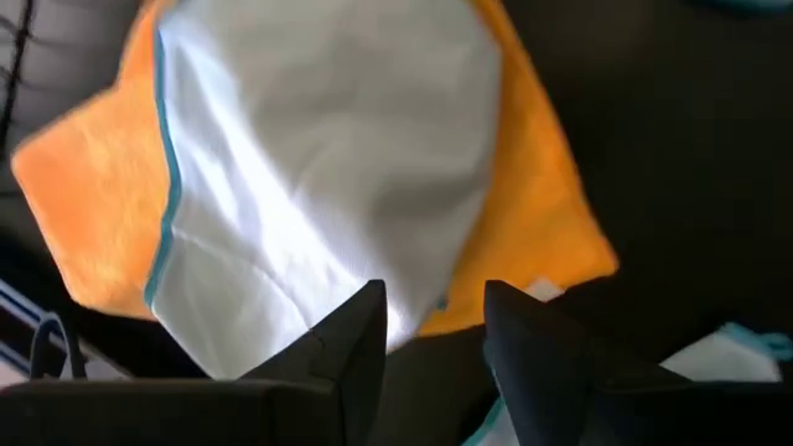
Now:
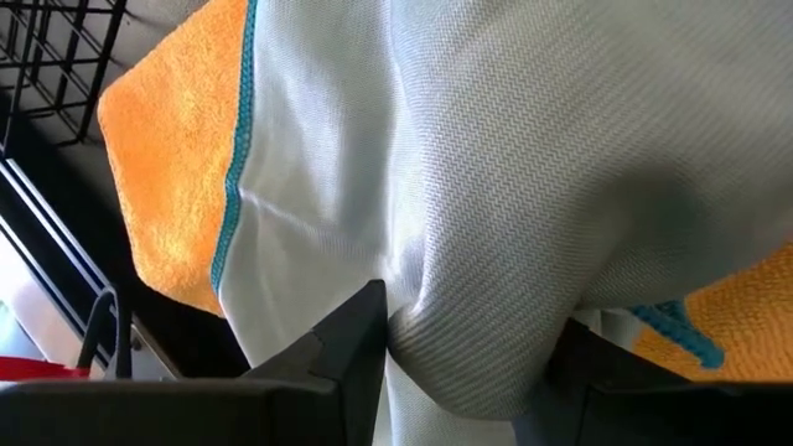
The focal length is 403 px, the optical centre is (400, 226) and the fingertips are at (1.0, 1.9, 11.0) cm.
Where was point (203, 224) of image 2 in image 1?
[129, 251]
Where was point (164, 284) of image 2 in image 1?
[98, 301]
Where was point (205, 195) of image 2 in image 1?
[127, 228]
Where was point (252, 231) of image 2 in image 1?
[181, 257]
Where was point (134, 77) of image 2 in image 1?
[47, 143]
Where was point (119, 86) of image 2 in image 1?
[33, 149]
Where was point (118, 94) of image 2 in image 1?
[33, 156]
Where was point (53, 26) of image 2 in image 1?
out of view
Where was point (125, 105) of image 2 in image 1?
[42, 165]
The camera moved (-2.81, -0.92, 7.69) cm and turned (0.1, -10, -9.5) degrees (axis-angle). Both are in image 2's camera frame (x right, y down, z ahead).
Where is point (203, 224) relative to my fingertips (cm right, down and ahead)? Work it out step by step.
In image 1: (129, 251)
Lens distortion: small, but there's too little parallax to triangulate reliably
Depth: about 17.1 cm
Right of the camera = (x - centre x) * depth / focal length = (203 - 400) * 17.1 / 403 = -8.4 cm
Down from the camera = (y - centre y) * depth / focal length = (224 - 226) * 17.1 / 403 = -0.1 cm
Offset = (right, down, depth) - fingertips = (-8.4, -0.1, 17.1) - (1.0, 1.9, 11.0) = (-9.4, -2.0, 6.1) cm
If I closed now, would that point be between the fingertips? no
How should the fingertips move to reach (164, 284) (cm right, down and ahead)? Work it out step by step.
In image 1: (98, 301)
Lens distortion: small
With the camera's turn undone = (98, 301) rotated by (-0.1, 10, 9.5) degrees = (189, 254)
Shift in y = 254 - 284 = -30 px
Pixels from centre = 254 - 226 = 28 px
Depth = (focal length * move down - pixels from centre * move ahead) / shift = (403 * (-0.92) - 28 * 7.69) / (-30) = (-370.76 - 215.32) / (-30) = -586.08 / (-30) = 19.5 cm
Right of the camera = (x - centre x) * depth / focal length = (164 - 400) * 19.5 / 403 = -11.4 cm
Down from the camera = (y - centre y) * depth / focal length = (284 - 226) * 19.5 / 403 = 2.8 cm
Offset = (right, down, depth) - fingertips = (-11.4, 2.8, 19.5) - (1.0, 1.9, 11.0) = (-12.4, 0.9, 8.5) cm
If I closed now, would that point be between the fingertips? no
